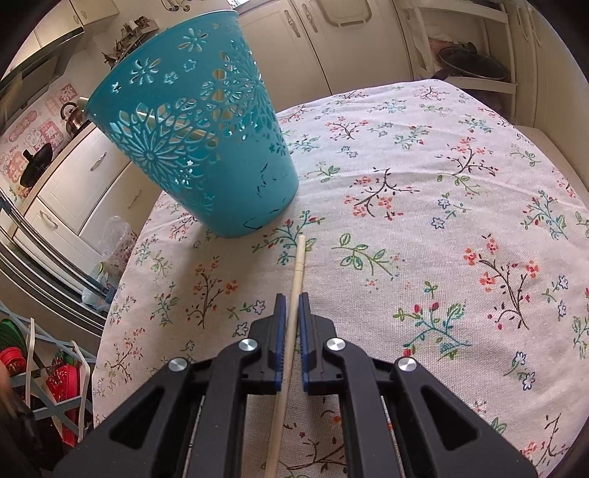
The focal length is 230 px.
(1) How far is the surface at (141, 205) located from the surface at (125, 274), in cm? A rough figure will do.
Solution: 115 centimetres.
(2) What's farther from the viewpoint: the surface at (459, 122) or the surface at (125, 274)?
Solution: The surface at (125, 274).
(3) Find the depth of the surface at (141, 205). Give it in cm. A rough figure will do.
Solution: 111 centimetres.
(4) Tell me the distance from the viewpoint to the surface at (227, 125). Give it in cm. A rough figure will do.
Solution: 12 centimetres.
(5) Can you tell how far the surface at (402, 94) is from the camera, in cm? A rough figure will do.
Solution: 24 centimetres.
(6) Does the camera see the surface at (253, 378) from a shorter distance than the surface at (318, 414)? (yes/no)
Solution: Yes.
